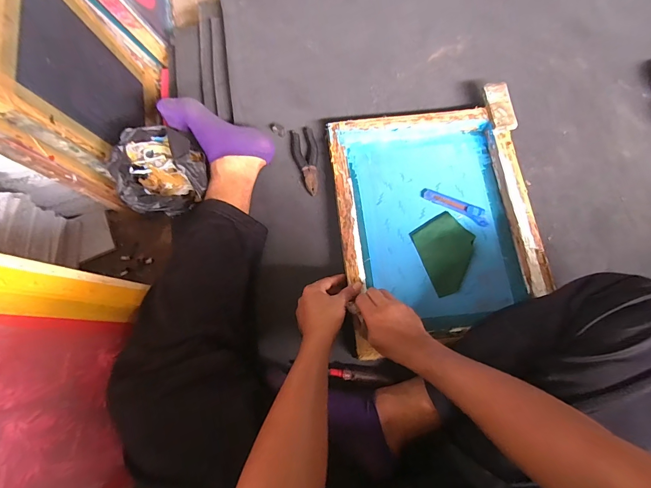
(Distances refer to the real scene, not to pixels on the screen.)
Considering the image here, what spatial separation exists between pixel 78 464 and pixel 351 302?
1.440 ft

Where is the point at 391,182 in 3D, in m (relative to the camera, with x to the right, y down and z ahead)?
(0.131, -0.122, 0.687)

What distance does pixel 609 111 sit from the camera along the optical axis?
712 millimetres

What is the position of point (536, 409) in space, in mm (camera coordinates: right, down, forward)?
(226, 177, 371)

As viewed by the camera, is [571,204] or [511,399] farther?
[571,204]

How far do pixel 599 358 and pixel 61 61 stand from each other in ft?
3.094

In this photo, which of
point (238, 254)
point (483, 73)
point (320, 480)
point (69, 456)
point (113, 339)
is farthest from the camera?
point (483, 73)

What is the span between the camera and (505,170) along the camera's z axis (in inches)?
26.06

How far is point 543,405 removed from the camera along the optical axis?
372 millimetres

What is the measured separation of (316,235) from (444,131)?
0.333 meters

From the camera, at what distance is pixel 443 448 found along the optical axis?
470mm

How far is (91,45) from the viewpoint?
703 millimetres

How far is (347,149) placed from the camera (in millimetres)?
705

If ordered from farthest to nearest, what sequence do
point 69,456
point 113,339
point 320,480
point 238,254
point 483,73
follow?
point 483,73 > point 238,254 > point 113,339 > point 69,456 > point 320,480

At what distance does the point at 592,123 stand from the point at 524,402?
0.632m

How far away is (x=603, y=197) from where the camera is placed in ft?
2.199

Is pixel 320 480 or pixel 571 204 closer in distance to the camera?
pixel 320 480

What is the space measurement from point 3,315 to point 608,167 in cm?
102.3

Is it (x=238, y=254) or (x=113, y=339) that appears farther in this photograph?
(x=238, y=254)

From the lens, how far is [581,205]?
2.193 feet

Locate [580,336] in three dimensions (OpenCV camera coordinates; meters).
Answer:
(0.324, 0.118, 0.438)

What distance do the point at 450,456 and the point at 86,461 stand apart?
49.5cm

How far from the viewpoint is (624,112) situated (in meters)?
0.702
